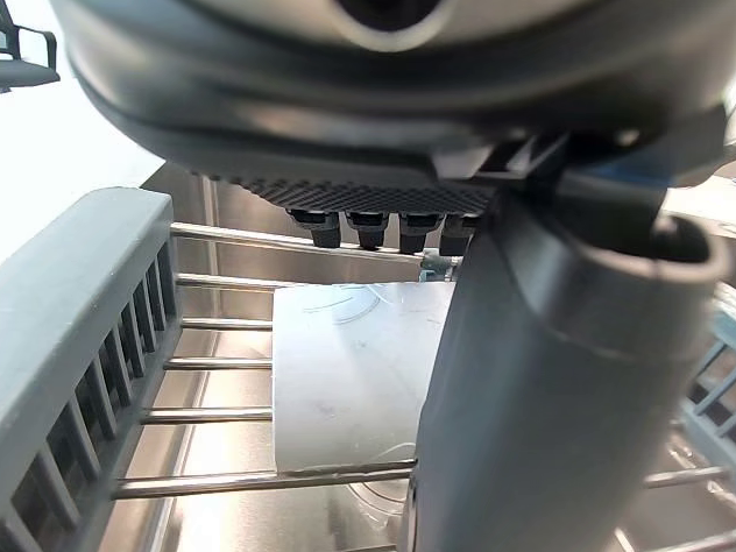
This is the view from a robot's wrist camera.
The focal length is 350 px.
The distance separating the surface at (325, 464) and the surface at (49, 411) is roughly 8.0 cm.
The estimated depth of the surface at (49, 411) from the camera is 9.7 cm.
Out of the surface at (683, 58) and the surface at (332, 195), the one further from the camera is the surface at (332, 195).
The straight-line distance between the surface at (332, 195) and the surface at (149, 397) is 14.4 cm.
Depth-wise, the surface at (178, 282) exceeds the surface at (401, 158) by 13.2 cm.
